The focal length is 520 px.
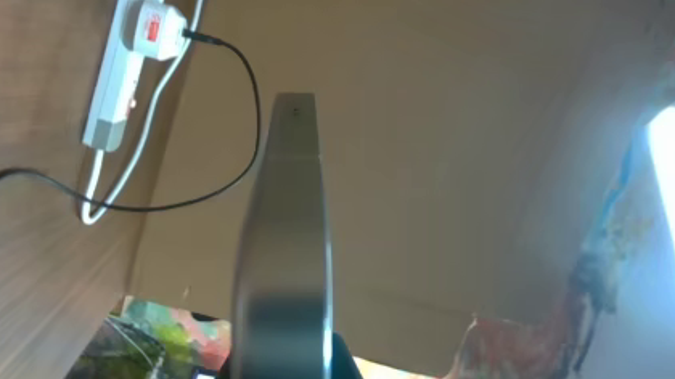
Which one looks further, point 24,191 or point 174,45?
point 174,45

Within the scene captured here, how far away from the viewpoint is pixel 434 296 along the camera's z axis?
994mm

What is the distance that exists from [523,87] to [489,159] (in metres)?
0.135

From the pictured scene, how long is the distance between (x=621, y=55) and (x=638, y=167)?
2.222m

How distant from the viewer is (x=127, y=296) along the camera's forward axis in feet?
3.066

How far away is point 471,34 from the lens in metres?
0.872

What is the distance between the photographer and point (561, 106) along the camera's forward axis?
3.063ft

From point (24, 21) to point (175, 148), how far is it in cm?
56.1

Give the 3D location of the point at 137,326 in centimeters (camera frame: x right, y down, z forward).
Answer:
(-79.4, 54.4, 201.9)

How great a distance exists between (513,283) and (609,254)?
7.253 ft

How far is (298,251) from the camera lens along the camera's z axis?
0.068 meters

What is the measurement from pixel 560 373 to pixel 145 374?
7.411ft

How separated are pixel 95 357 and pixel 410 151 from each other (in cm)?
172.6

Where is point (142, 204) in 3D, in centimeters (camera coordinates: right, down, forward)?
(-31.4, 2.4, 81.4)

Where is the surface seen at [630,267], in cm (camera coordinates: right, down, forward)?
(149.7, 39.7, 280.1)

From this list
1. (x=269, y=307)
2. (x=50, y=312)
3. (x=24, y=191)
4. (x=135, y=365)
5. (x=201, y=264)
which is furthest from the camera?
(x=135, y=365)

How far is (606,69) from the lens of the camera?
92.9 cm

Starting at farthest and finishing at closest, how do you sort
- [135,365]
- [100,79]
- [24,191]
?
[135,365]
[100,79]
[24,191]

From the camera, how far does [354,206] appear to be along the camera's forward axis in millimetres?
921

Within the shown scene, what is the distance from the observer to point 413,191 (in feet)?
3.053

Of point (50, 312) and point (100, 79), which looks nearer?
point (100, 79)

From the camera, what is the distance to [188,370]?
210.2cm

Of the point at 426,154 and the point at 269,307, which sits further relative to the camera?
the point at 426,154
